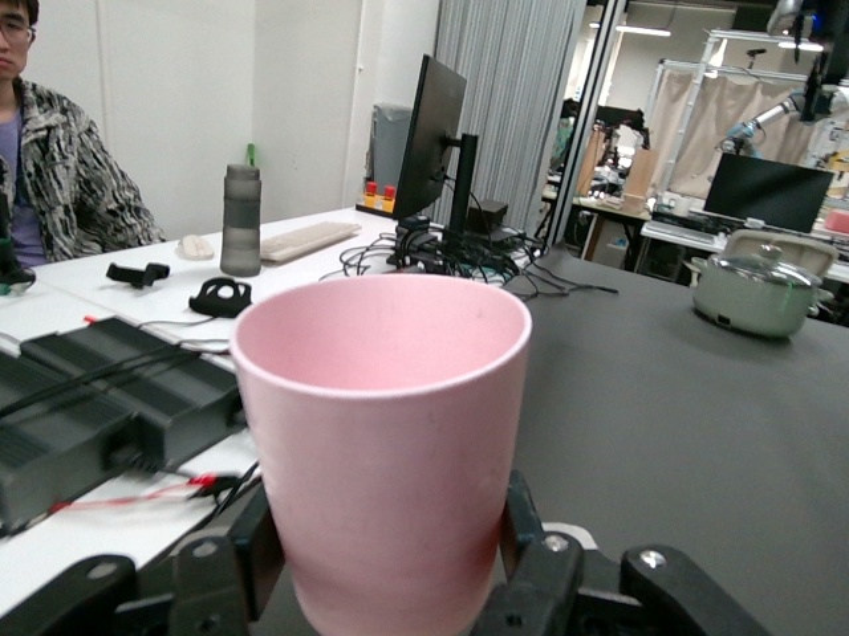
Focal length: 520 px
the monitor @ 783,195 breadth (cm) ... 29
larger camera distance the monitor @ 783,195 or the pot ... monitor
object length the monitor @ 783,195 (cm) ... 53
